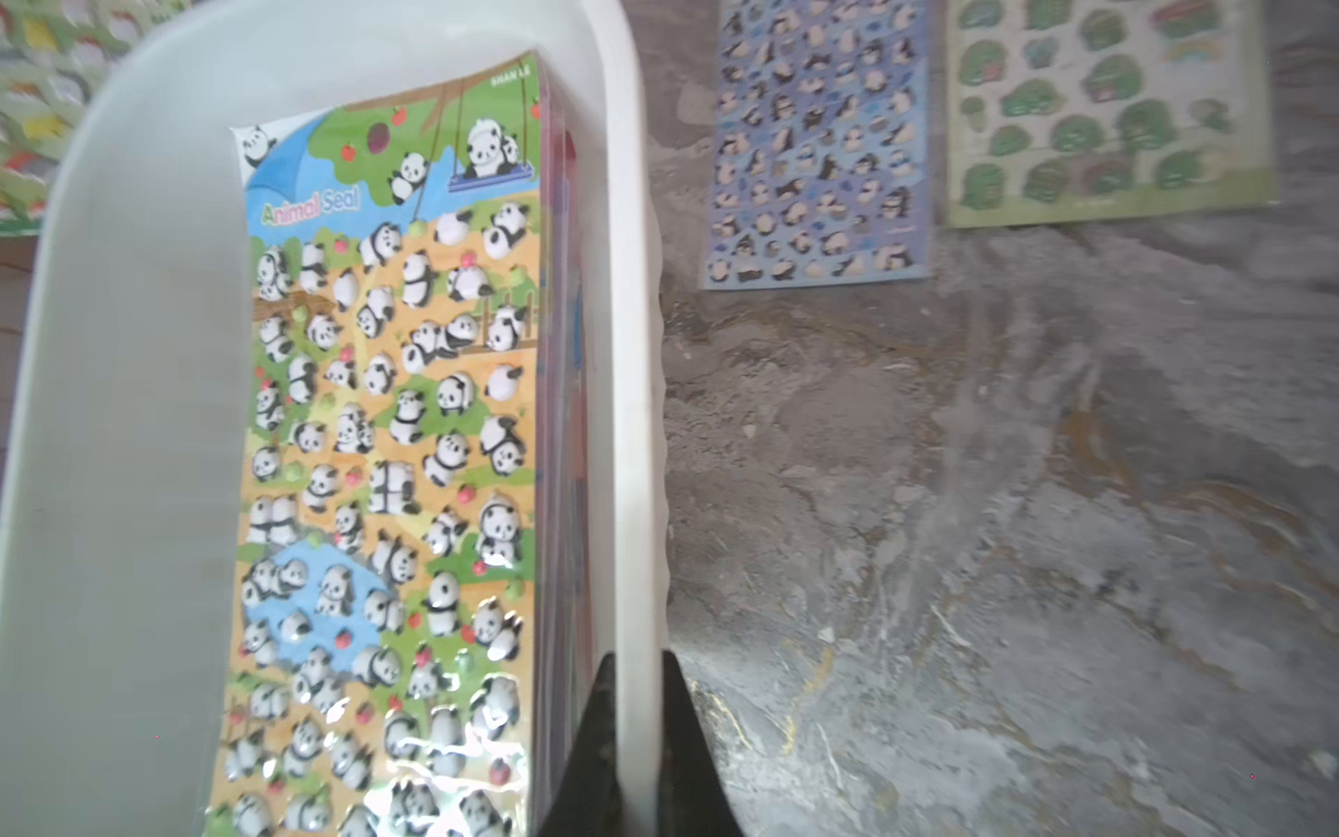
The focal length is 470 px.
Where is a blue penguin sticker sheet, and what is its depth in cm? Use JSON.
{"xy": [820, 178], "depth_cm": 22.4}
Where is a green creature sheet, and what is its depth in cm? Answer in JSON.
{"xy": [1109, 100], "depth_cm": 18.6}
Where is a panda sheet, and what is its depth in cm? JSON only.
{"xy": [379, 702], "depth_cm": 11.4}
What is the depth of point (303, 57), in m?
0.125
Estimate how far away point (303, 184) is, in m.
0.135
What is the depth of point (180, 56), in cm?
11.9
